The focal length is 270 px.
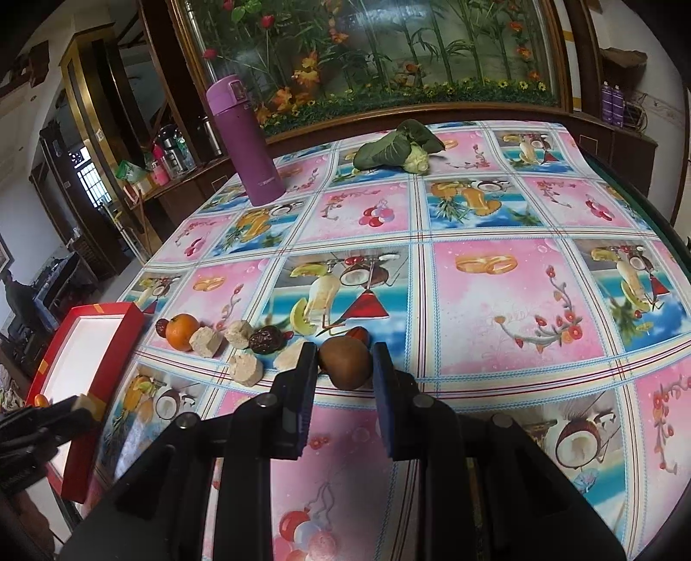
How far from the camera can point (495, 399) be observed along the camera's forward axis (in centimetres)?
12.2

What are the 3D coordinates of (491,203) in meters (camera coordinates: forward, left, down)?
(0.257, -0.168, -0.091)

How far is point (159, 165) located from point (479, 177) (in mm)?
1900

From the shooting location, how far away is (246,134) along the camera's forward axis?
342 millimetres

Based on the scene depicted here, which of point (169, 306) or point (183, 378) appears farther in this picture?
point (169, 306)

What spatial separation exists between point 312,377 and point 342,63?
1.33 meters

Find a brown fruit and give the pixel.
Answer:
(346, 360)

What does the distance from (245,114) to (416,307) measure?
366 mm

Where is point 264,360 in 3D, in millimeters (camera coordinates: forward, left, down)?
(187, 58, 56)

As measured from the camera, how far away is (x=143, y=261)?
193.2cm

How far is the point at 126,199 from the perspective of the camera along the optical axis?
145.6 cm

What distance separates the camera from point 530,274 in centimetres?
17.4

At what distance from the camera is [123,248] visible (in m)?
2.84

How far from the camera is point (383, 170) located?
0.40m

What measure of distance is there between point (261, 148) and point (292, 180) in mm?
104

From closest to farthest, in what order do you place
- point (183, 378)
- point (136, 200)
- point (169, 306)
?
point (183, 378) → point (169, 306) → point (136, 200)

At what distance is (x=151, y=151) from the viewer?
4.831ft

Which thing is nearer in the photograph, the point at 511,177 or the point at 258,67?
the point at 511,177
